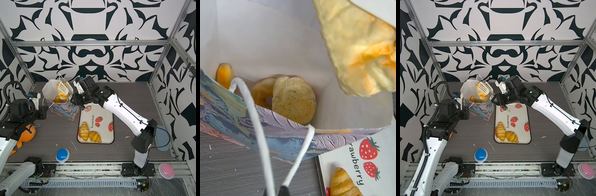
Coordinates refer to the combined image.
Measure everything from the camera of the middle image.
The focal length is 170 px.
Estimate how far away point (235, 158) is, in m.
0.350
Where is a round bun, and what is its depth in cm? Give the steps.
Position in the image: (294, 102)
Edges: (279, 90), (315, 109)
Apparent span = √((315 − 279)² + (109 − 90)²) = 41 px
Physical span ≈ 7.9 cm
Distance = focal length × physical span / apparent span = 170 × 7.9 / 41 = 32.8 cm
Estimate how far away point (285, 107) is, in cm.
31.9
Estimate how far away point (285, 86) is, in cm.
31.9
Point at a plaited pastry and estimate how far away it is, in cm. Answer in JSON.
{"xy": [360, 41], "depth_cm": 11.3}
